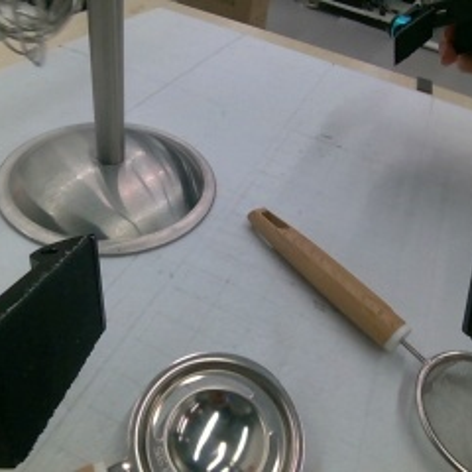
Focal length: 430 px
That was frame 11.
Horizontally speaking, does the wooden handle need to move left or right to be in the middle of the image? left
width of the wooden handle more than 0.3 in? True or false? true
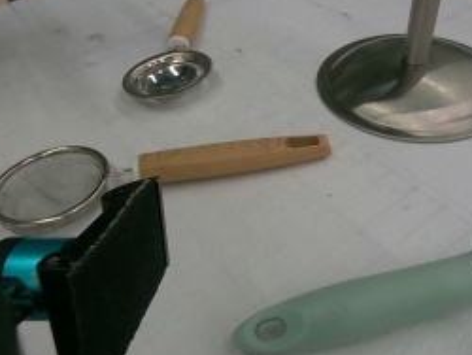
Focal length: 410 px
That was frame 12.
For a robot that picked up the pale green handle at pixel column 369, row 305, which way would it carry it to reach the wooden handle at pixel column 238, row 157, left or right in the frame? left
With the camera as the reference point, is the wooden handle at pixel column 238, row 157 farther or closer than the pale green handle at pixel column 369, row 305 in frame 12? farther
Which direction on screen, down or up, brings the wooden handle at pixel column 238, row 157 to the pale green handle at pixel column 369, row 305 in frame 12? down
